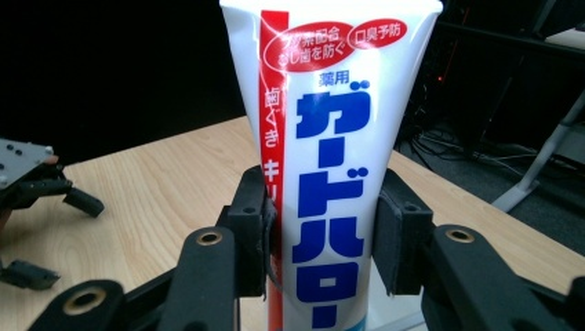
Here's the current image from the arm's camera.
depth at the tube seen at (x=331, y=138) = 0.08 metres.
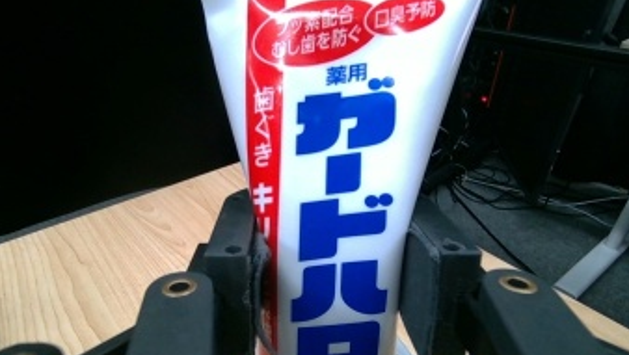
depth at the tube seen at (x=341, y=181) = 0.08 metres.
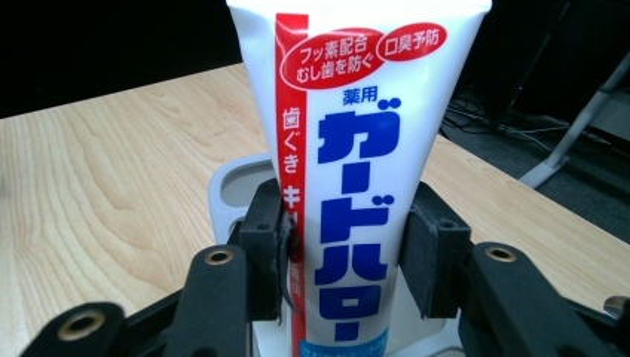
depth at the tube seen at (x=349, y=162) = 0.07 metres.
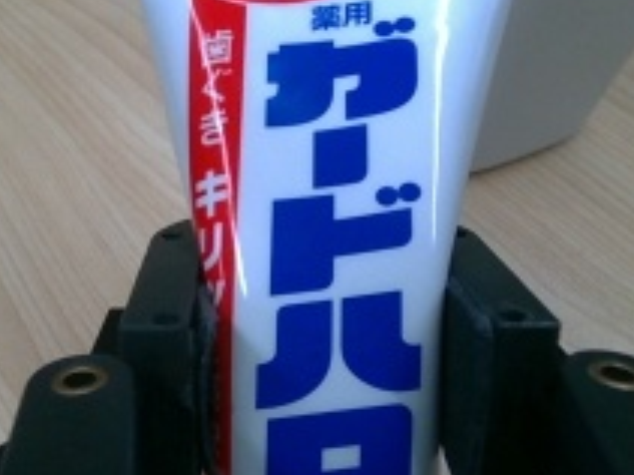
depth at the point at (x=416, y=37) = 0.08 metres.
